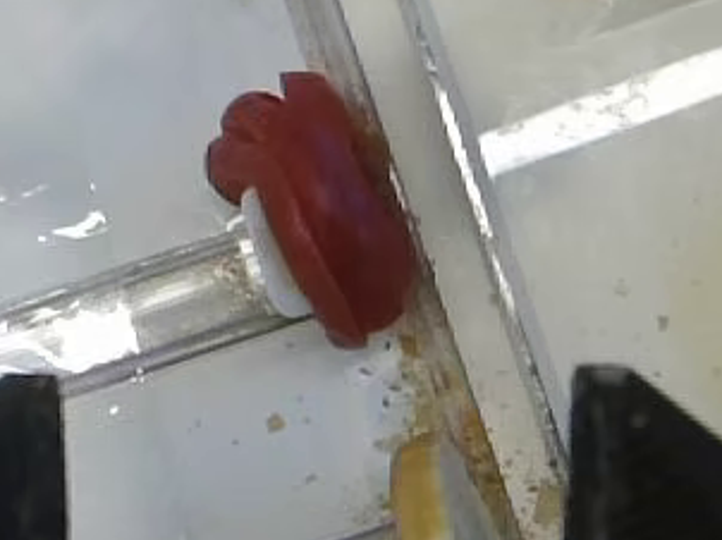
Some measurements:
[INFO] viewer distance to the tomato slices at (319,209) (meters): 0.326
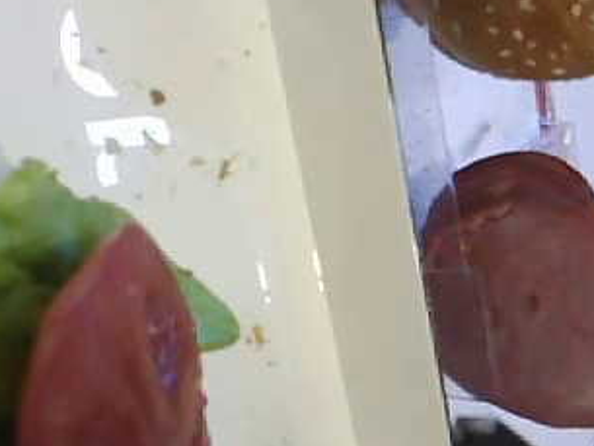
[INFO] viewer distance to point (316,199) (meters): 0.240
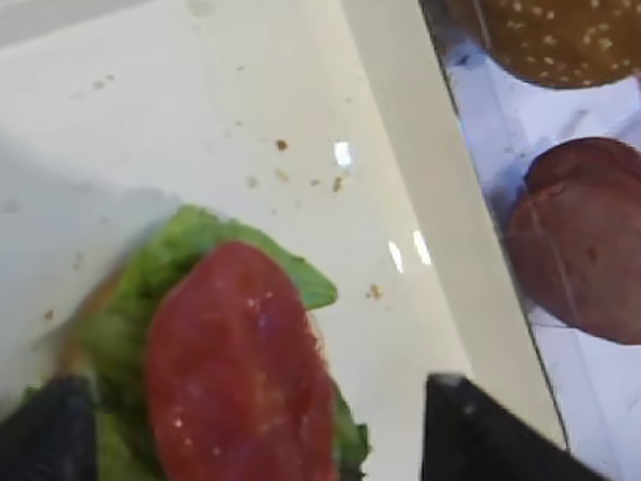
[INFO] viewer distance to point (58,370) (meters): 0.182
